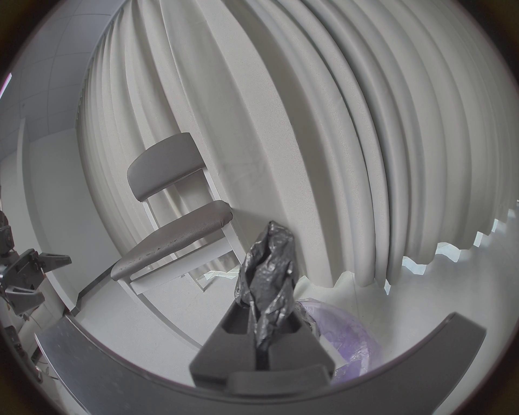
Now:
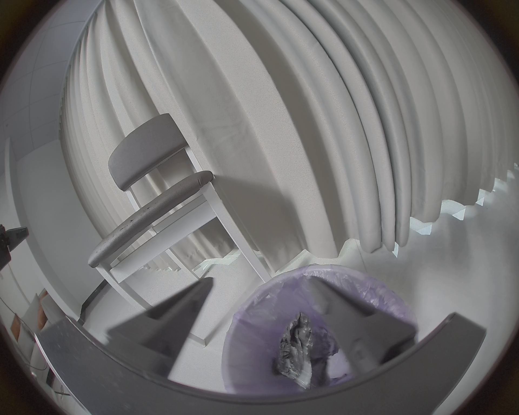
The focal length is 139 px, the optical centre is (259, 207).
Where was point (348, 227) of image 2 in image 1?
[345, 261]
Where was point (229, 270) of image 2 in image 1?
[231, 285]
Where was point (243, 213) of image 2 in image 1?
[253, 242]
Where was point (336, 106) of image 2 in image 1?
[348, 163]
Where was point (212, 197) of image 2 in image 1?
[230, 234]
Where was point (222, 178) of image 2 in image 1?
[238, 211]
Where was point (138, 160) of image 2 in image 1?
[157, 175]
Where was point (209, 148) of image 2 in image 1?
[229, 183]
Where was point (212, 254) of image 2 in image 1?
[217, 268]
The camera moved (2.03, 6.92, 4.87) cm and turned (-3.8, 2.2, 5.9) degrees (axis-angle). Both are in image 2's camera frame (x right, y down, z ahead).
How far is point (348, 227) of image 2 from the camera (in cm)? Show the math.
Match in image 1: (345, 261)
Lens distortion: too large to triangulate
Depth ≈ 43.0 cm
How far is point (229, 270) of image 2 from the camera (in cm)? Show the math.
Match in image 1: (231, 285)
Lens distortion: too large to triangulate
Depth ≈ 66.8 cm
